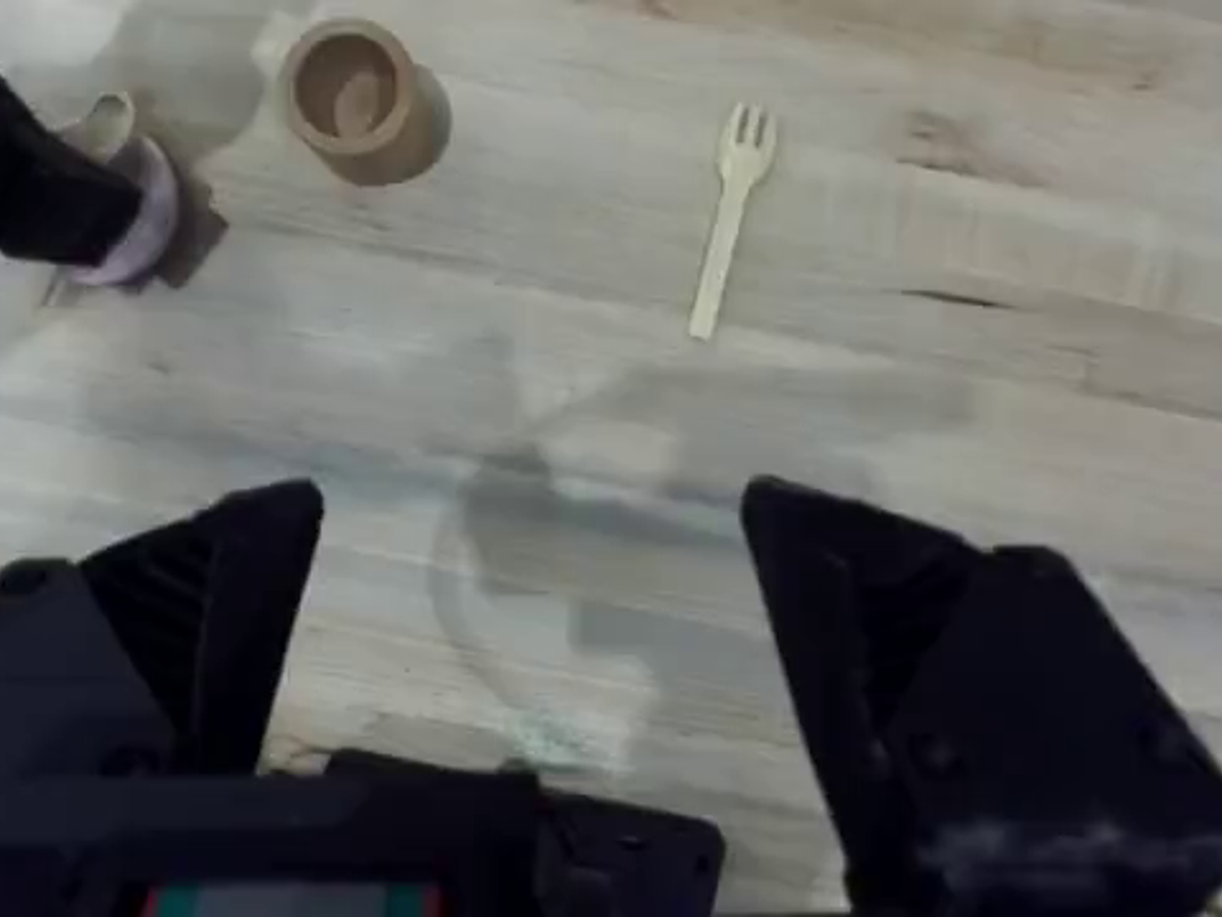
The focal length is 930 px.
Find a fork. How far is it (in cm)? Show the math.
Position in the image: (749, 131)
Endpoints: (708, 338), (755, 106)
Span in the image = sqrt((755 - 708)**2 + (338 - 106)**2) = 237 px
True span ~ 11.2 cm
Distance from the camera = focal length * true span / span in the image = 930 * 11.2 / 237 = 43.9 cm
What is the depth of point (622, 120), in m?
0.447
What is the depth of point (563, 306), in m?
0.452
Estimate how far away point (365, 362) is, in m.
0.456
